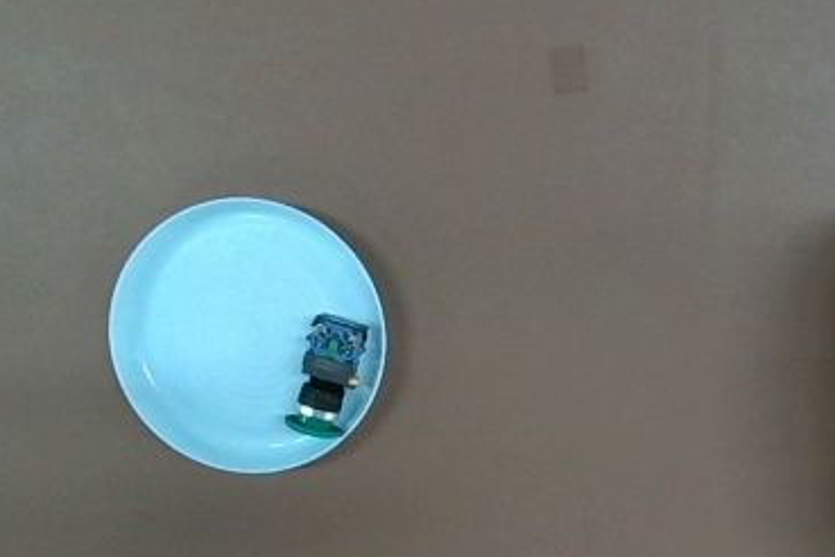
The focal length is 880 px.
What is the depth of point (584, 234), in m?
0.588
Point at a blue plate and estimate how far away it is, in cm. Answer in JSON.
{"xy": [225, 288], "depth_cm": 59.1}
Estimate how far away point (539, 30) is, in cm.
56.8
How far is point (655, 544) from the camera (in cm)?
61.9
